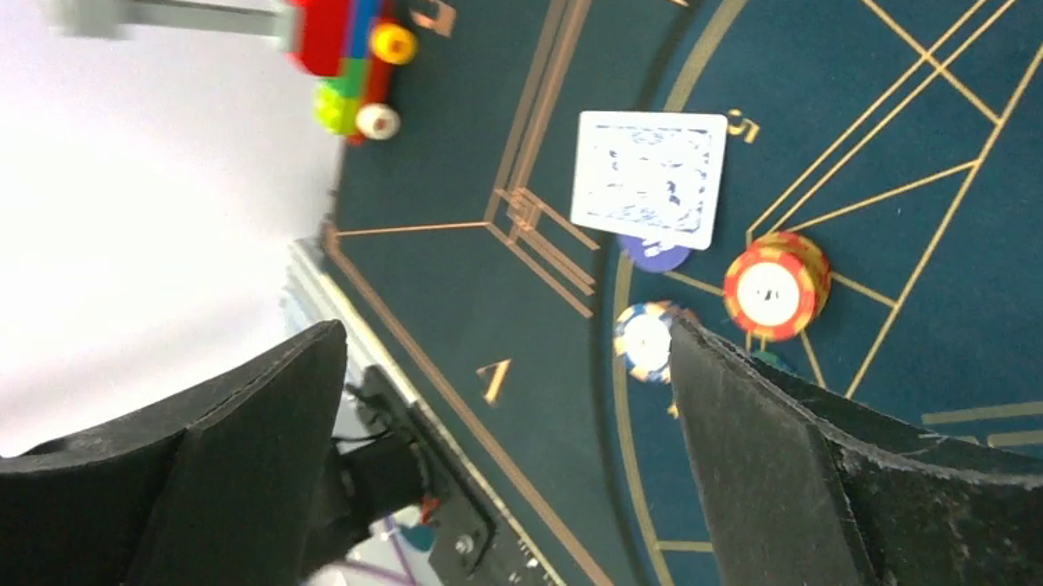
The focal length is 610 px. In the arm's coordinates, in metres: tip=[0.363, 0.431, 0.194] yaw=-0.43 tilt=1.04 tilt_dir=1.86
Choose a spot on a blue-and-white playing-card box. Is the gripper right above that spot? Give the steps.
Blue-and-white playing-card box: at (647, 153)
Spot straight below the gripper: (784, 296)
Gap right in the image ≈ -0.080 m
Gap up in the image ≈ 0.064 m
Image right, in the arm's axes = (cos(yaw), sin(yaw)) = (cos(-0.43), sin(-0.43)) = (0.909, -0.417)
Image up, in the arm's axes = (-sin(yaw), cos(yaw)) = (0.417, 0.909)
Move = gap right * image right + gap up * image up = -0.080 * (0.909, -0.417) + 0.064 * (0.417, 0.909) = (-0.046, 0.092) m
New position = tip + move = (0.363, 0.431) + (-0.046, 0.092) = (0.317, 0.523) m
Length of the move = sqrt((-0.046)^2 + 0.092^2) = 0.103 m
Lined up (within 0.02 m)? 0.103 >= 0.02, so no
